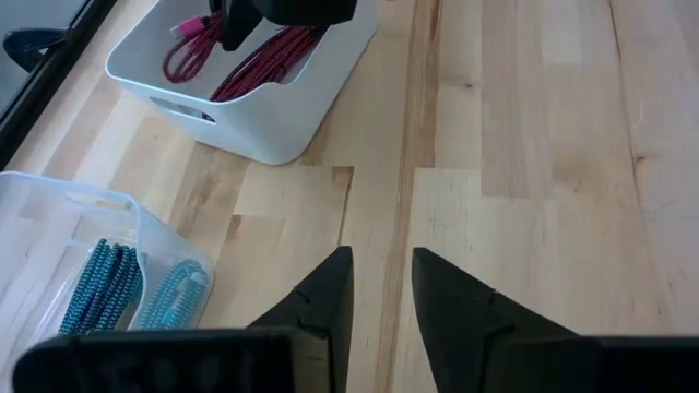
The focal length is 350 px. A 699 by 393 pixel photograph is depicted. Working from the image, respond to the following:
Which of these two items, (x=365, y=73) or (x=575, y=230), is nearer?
(x=575, y=230)

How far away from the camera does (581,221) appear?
0.691 feet

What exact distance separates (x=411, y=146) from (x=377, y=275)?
0.322ft

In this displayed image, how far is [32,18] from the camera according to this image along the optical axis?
0.416 m

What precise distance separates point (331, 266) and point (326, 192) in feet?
0.555

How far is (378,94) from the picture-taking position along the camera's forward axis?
29.0 cm

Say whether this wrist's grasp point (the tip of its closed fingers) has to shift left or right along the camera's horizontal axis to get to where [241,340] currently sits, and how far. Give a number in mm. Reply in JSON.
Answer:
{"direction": "left", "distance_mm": 21}

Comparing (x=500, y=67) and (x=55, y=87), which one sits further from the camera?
(x=55, y=87)

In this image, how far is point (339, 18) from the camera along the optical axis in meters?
0.217

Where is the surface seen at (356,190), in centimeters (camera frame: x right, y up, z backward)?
(0.3, 0.7, -25.3)

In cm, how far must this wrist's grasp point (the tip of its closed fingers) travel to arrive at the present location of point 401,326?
11.2

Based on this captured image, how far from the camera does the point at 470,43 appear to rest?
295 mm

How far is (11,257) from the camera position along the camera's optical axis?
0.294 metres

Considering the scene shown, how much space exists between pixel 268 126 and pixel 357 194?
77 millimetres

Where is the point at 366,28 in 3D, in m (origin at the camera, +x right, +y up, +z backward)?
(0.012, 0.147, -0.302)

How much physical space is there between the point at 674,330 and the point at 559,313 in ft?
0.170

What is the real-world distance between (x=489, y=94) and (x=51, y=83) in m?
0.462

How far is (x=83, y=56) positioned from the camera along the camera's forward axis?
41.7cm

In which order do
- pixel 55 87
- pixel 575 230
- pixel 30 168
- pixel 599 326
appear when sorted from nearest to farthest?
pixel 599 326
pixel 575 230
pixel 30 168
pixel 55 87

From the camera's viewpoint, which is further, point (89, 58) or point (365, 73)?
point (89, 58)

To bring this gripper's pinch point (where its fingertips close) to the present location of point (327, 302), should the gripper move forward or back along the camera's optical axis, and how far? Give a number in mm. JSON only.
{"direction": "back", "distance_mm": 40}

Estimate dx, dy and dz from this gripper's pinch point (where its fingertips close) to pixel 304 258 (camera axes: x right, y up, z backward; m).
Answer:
(-0.043, -0.020, -0.128)

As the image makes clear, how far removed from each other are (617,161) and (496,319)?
8.63 inches

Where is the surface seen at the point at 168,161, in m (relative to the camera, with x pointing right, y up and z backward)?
(-0.160, 0.034, -0.306)

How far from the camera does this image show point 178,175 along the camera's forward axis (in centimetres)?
29.6

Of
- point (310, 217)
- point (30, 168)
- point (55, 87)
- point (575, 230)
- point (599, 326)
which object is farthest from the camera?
point (55, 87)

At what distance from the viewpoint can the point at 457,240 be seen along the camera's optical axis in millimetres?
222
